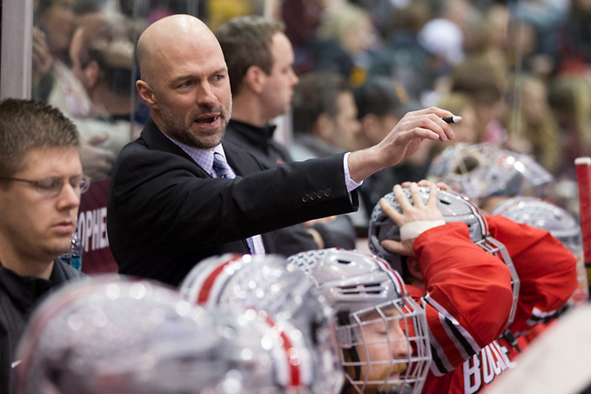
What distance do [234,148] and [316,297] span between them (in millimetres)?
2219

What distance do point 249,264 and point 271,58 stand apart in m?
4.45

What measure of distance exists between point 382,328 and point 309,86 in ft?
25.0

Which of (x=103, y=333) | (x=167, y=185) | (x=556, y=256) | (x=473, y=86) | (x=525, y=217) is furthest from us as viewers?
(x=473, y=86)

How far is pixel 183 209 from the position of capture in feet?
13.8

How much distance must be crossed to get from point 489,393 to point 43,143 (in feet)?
4.31

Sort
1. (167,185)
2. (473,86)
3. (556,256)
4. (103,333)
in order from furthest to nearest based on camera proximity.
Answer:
(473,86)
(556,256)
(167,185)
(103,333)

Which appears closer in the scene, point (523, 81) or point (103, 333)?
point (103, 333)

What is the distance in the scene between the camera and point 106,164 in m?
6.52

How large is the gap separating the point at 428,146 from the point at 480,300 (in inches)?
291

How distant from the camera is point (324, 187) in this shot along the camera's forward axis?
4105mm

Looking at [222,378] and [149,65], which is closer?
[222,378]

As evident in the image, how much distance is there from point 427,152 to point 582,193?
7272 millimetres

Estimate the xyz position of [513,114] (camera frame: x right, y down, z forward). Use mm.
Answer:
(1708, -647, 14352)

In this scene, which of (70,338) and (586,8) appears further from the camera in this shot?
(586,8)

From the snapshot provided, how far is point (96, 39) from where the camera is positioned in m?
6.46

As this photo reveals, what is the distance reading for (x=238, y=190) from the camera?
414cm

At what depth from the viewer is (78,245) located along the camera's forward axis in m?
5.54

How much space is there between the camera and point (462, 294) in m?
4.29

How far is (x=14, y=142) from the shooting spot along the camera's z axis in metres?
3.51

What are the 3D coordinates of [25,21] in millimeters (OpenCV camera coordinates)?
(-780, -508, 5305)

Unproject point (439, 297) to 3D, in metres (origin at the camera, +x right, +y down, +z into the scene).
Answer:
(0.34, 0.23, 4.31)

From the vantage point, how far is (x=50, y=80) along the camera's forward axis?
229 inches
